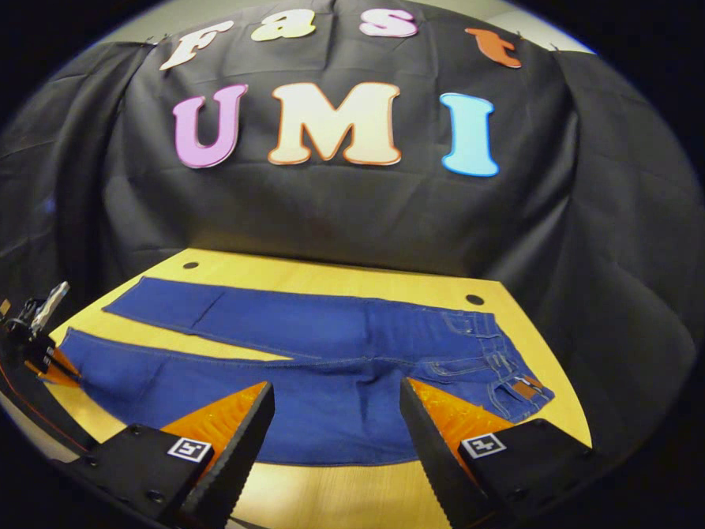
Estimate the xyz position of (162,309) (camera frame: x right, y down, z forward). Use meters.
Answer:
(-0.427, 0.110, 0.445)

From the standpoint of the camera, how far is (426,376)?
0.352 metres

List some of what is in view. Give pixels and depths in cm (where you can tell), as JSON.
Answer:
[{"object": "worktop", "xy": [337, 497]}, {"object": "jeans", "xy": [305, 363], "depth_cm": 37.0}, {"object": "waist", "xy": [511, 363], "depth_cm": 35.2}]

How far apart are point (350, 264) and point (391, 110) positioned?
0.491 m

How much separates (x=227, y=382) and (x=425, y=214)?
597 millimetres

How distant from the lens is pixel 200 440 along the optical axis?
0.217 feet

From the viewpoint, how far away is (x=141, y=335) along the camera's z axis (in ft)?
1.165

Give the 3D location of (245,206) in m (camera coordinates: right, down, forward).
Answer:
(-0.297, -0.187, 0.647)

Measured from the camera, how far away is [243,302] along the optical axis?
0.512m

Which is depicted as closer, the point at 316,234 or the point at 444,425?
the point at 444,425

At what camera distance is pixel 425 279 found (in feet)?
2.207

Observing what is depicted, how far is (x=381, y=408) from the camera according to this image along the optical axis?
0.299 metres

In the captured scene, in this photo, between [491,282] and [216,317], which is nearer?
[216,317]

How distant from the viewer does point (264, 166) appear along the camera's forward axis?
596 mm

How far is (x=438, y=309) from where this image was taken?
0.525m

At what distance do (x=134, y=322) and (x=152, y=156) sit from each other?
566mm

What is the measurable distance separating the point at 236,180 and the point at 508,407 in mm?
826
